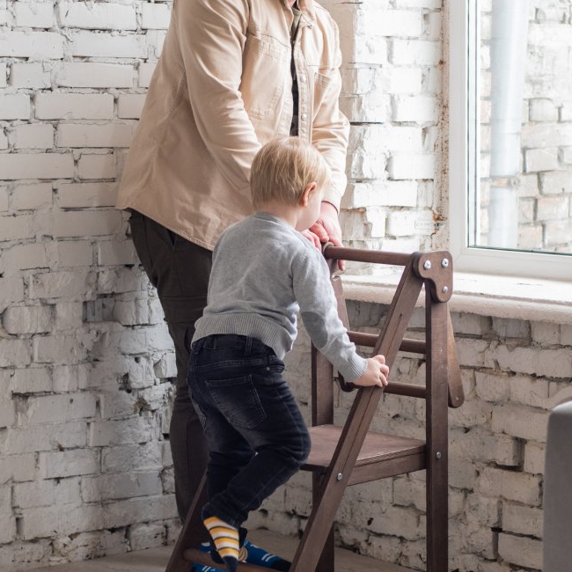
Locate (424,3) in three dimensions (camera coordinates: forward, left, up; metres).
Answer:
(3.85, -0.38, 0.78)

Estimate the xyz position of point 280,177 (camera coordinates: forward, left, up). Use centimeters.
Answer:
(294, 1, 23)

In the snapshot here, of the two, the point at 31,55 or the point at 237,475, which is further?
the point at 31,55

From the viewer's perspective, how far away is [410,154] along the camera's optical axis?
387 centimetres

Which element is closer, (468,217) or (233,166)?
(233,166)

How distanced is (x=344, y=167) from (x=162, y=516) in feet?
3.65

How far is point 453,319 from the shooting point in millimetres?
3538

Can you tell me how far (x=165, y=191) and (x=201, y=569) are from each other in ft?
3.14

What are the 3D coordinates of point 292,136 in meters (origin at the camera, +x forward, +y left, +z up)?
(3.19, -0.02, 0.34)

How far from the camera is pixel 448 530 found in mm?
3445

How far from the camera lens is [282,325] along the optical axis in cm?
297

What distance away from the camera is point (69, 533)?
375 centimetres

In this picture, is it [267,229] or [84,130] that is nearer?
[267,229]

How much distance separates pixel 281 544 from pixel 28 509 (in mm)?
725

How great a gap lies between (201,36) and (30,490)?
1.28 m

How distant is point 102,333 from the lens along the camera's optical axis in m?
3.76

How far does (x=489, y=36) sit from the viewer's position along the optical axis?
12.4 feet

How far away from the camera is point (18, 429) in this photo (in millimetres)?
3637

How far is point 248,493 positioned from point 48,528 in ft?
3.02

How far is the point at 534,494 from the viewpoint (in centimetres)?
338

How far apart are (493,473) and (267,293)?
89cm
